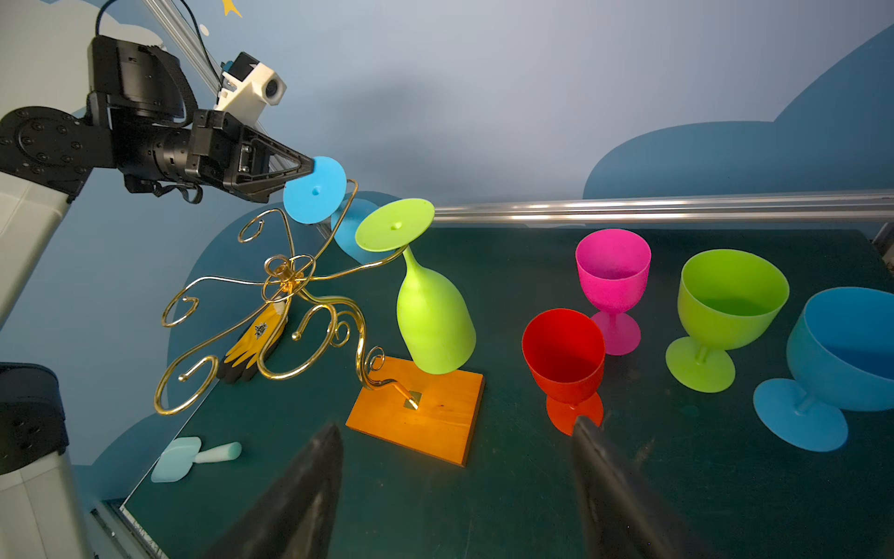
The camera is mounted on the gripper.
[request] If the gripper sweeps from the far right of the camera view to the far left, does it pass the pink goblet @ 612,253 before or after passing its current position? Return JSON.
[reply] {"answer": "before"}
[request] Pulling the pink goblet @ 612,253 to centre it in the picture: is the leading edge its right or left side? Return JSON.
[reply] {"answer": "left"}
